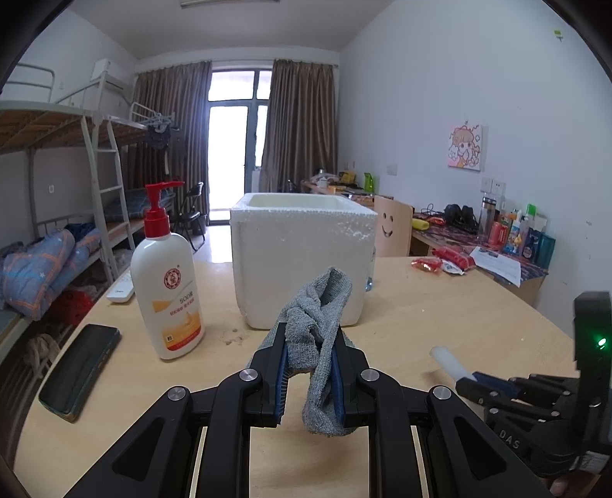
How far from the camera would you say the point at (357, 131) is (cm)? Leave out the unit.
273.4
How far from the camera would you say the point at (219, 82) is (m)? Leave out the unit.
2.929
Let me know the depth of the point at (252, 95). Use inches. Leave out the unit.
123.3
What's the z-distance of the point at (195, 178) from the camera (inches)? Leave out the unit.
127.0
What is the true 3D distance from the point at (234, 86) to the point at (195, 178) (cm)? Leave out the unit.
161.4
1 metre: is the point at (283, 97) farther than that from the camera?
Yes.
